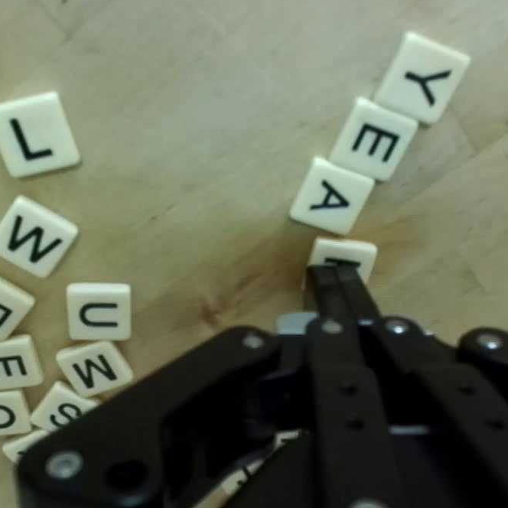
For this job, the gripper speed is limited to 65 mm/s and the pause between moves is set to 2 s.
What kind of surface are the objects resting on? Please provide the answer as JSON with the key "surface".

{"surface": "light brown wooden surface"}

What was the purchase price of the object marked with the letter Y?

The photo cannot show that.

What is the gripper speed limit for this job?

The gripper speed is limited to 65 mm/s.

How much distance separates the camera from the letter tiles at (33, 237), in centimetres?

15.6 centimetres

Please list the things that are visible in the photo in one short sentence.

The photo shows white tiles with black letters and a black gripper on a light brown wooden surface.

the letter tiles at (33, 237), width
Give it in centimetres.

1.9 centimetres

